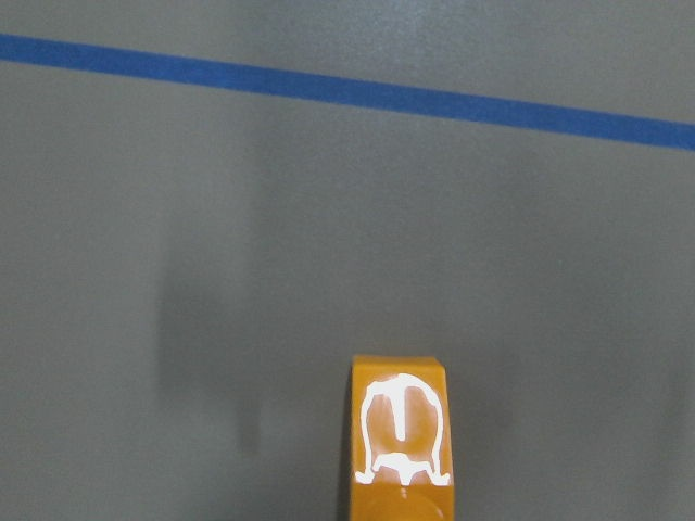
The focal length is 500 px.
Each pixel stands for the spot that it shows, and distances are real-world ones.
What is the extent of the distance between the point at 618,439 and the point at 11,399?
0.744 feet

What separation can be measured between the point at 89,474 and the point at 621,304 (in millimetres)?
208

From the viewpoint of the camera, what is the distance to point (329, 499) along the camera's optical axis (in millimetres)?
186

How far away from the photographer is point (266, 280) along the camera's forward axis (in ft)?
0.615

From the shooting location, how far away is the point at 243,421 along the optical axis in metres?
0.187

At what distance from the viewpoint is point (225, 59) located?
189 mm

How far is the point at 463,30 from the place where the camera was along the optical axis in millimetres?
188

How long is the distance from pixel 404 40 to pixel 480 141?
47mm

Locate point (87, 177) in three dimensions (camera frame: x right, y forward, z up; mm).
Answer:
(-98, 188, 31)

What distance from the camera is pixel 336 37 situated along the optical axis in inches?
7.42

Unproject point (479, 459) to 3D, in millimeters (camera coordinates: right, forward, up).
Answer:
(48, 186, -75)

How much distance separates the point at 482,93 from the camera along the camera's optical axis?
0.618ft

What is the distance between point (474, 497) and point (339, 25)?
0.602 feet

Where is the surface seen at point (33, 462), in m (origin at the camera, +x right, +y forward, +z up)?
(-0.118, 0.186, -0.076)

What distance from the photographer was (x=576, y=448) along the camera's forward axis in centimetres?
18.6

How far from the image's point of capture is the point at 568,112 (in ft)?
0.617

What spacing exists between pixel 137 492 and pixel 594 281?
187 mm

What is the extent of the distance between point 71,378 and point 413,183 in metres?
0.147
